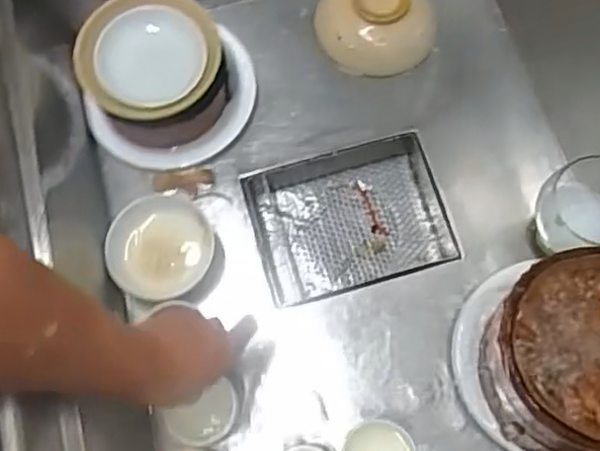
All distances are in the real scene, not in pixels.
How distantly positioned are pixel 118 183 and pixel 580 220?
0.48 metres

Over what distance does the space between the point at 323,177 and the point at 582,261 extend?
32.9 cm

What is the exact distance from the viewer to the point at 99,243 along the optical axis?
0.68 m

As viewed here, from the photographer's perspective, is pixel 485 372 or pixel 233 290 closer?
pixel 485 372

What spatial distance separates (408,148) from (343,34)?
15.0 cm

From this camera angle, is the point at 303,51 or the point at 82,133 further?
the point at 303,51

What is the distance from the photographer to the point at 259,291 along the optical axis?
2.406ft

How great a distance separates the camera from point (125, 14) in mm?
704

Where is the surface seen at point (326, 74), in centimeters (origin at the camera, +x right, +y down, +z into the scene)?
(3.2, -17.9, 79.8)

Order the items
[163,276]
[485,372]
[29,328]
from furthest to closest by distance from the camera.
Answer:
[163,276]
[485,372]
[29,328]

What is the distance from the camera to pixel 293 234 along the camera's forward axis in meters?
0.80

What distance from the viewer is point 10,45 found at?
0.58 m

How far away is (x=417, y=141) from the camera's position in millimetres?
776

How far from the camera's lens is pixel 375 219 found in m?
0.80

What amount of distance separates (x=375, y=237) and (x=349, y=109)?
151mm

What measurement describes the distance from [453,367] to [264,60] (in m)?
0.41

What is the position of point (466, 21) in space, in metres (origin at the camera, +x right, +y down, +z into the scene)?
(0.200, -0.243, 0.797)

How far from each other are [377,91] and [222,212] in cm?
22.9

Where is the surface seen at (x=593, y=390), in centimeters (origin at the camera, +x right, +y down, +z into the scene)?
(23.2, 13.0, 53.9)

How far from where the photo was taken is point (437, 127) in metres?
0.77

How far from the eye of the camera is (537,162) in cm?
81.9

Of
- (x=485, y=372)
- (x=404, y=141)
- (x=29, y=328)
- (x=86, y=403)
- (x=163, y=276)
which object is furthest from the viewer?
(x=404, y=141)

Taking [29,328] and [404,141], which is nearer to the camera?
[29,328]
